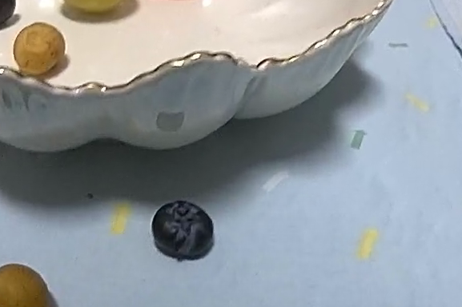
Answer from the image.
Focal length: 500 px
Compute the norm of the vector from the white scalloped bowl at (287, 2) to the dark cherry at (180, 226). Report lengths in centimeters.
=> Approx. 18.0 centimeters.
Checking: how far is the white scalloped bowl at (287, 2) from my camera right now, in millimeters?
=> Approx. 283 millimeters.
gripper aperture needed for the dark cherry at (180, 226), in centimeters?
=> Approx. 2.2 centimeters.
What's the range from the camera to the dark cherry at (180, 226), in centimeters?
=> Approx. 17.3 centimeters.
